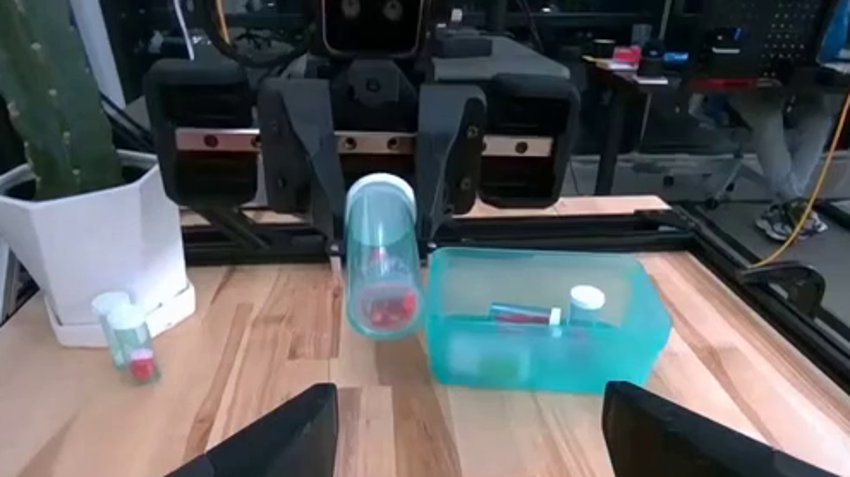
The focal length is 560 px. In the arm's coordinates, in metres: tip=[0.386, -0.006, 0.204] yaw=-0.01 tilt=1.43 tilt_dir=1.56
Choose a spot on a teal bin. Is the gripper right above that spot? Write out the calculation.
Teal bin: pixel (631, 335)
Going straight down, the gripper lands: below the image
Offset right in the image ≈ 0.139 m
Offset up in the image ≈ 0.254 m
Image right, in the arm's axes = (cos(yaw), sin(yaw)) = (cos(-0.01), sin(-0.01)) = (1.000, -0.010)
Image up, in the arm's axes = (-sin(yaw), cos(yaw)) = (0.010, 1.000)
Move = offset right · image right + offset up · image up = 0.139 · (1.000, -0.010) + 0.254 · (0.010, 1.000) = (0.142, 0.253) m
New position = tip + move = (0.386, -0.006) + (0.142, 0.253) = (0.528, 0.247) m
Distance to move = √(0.142² + 0.253²) = 0.290 m
Lined up (within 0.02 m)? 0.290 ≥ 0.02, so no
